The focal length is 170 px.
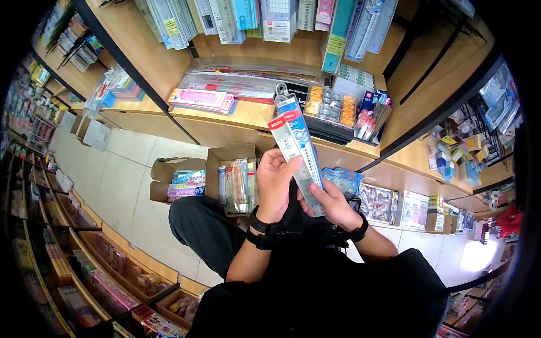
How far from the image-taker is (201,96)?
0.58 meters

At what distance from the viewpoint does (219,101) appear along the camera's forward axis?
22.32 inches

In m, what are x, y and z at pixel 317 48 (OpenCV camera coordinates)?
(0.208, -0.449, 0.526)

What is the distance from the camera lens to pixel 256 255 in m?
0.32

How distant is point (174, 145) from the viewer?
3.506 ft

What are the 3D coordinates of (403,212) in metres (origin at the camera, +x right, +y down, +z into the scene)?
(0.867, 0.276, 0.781)

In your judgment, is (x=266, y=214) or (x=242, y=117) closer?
(x=266, y=214)

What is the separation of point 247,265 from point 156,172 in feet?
2.51

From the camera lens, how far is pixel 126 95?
619 millimetres

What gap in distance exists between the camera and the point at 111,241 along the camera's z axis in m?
0.83

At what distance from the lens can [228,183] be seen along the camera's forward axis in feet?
3.06

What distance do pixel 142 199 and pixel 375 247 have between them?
1.26 m

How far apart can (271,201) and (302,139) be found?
12.0cm

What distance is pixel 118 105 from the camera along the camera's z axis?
69.8 cm

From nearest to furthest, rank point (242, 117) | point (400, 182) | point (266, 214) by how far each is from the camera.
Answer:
1. point (266, 214)
2. point (242, 117)
3. point (400, 182)

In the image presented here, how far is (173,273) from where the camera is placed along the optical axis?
32.71 inches

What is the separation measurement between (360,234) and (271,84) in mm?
583

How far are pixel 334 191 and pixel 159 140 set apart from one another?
118.5cm

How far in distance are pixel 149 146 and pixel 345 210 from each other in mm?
1265

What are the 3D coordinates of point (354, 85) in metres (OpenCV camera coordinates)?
(0.308, -0.274, 0.475)

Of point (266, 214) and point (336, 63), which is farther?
point (336, 63)

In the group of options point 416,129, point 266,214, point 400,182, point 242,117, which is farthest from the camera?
point 400,182
